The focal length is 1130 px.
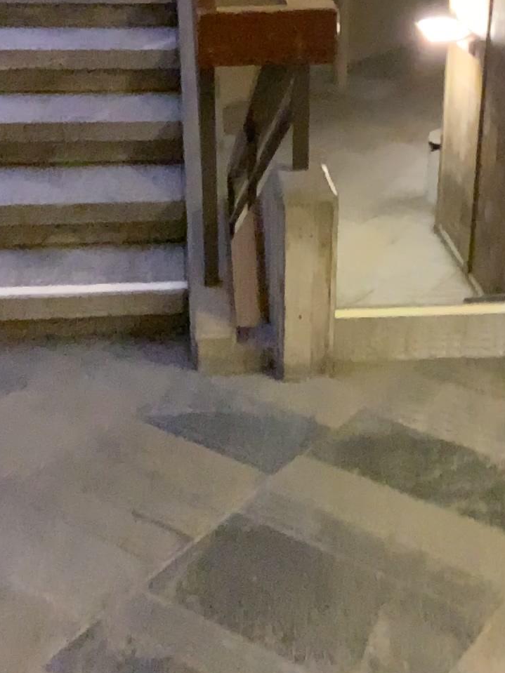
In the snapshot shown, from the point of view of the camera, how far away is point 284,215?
2.73 meters

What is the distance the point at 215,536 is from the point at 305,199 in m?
0.85

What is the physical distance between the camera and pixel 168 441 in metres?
2.67

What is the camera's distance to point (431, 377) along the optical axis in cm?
295

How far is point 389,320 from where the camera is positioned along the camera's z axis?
3.16 meters

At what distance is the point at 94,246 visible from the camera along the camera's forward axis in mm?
3312

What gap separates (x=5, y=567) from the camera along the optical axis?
7.41ft

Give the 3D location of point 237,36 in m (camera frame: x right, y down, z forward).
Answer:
(-0.04, -0.69, 2.57)

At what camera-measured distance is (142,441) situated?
2.67 metres

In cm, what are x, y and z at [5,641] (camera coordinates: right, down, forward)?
(-44, 54, 207)

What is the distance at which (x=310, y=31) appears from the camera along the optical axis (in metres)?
2.54

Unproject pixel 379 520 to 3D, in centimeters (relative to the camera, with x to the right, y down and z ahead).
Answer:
(27, 38, 238)

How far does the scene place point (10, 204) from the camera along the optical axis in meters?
3.37
